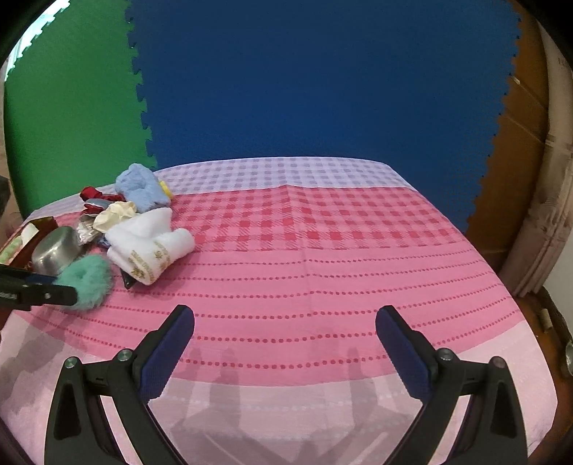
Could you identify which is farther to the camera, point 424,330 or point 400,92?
point 400,92

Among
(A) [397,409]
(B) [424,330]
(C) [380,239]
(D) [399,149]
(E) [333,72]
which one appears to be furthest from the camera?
(D) [399,149]

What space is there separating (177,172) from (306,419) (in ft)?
1.694

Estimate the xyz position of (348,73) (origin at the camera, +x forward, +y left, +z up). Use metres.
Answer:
(0.423, -0.151, 0.388)

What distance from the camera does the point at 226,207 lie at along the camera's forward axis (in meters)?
0.308

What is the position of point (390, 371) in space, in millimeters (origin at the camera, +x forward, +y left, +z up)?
(118, -71, -93)

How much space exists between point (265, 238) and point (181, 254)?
0.092 meters

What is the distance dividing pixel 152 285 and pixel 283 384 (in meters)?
0.155

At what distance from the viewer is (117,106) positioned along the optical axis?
41.5 cm

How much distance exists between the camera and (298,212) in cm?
28.3

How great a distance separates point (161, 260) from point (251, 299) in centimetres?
8.7

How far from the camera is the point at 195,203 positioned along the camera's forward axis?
12.66 inches

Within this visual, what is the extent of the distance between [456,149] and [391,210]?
1.693 ft

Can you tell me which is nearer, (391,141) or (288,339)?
(288,339)

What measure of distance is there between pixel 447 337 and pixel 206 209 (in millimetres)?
322

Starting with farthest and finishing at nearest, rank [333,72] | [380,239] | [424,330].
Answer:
[333,72] → [380,239] → [424,330]

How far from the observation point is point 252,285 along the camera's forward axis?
188mm

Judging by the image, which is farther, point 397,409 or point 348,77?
point 348,77

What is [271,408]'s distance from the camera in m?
0.104

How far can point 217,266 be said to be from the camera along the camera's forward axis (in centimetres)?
20.8

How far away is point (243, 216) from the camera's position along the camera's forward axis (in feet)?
0.932

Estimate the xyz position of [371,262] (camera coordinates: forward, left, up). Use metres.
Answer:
(0.204, -0.082, -0.028)

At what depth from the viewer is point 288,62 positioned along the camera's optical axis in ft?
1.338
